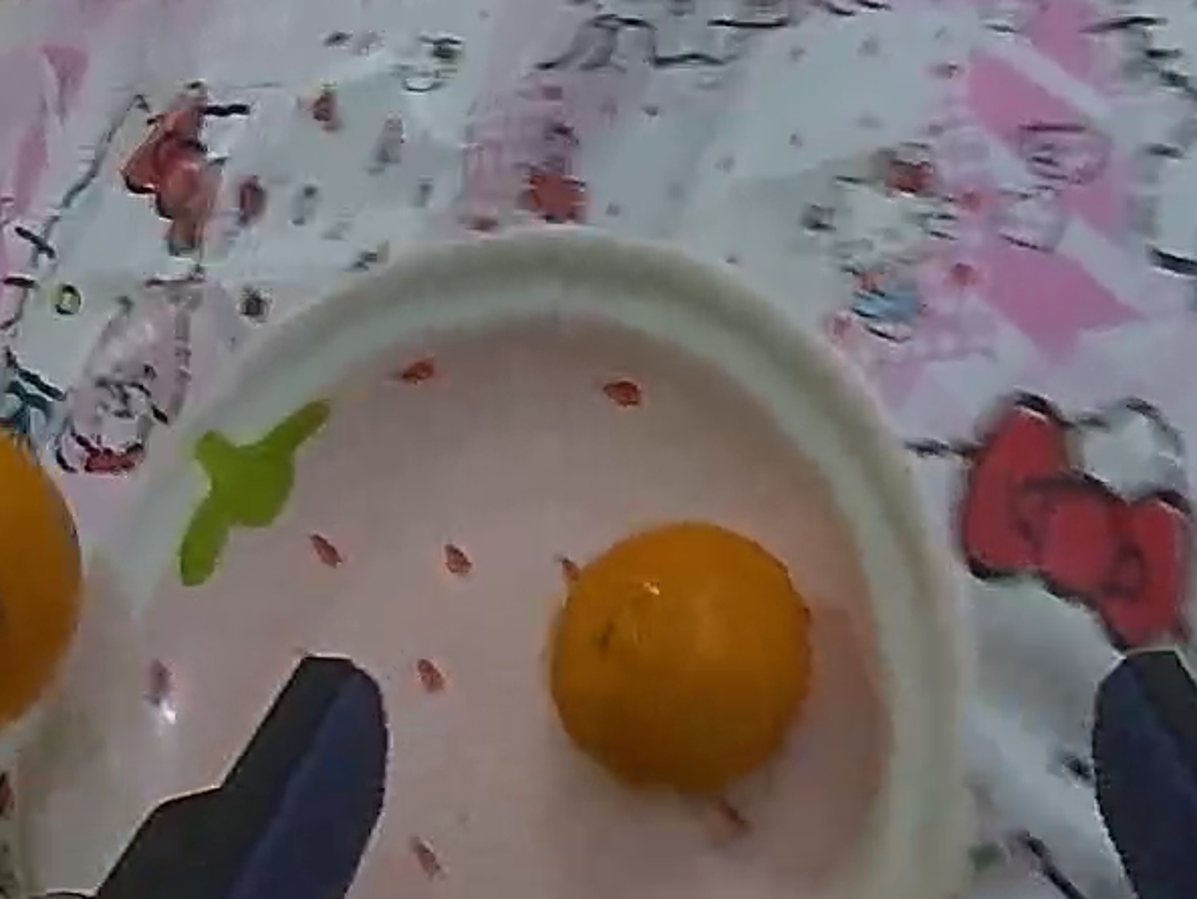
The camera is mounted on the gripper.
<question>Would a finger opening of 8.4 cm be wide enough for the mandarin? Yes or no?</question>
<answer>yes</answer>
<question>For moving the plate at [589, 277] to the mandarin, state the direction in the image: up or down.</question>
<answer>down</answer>
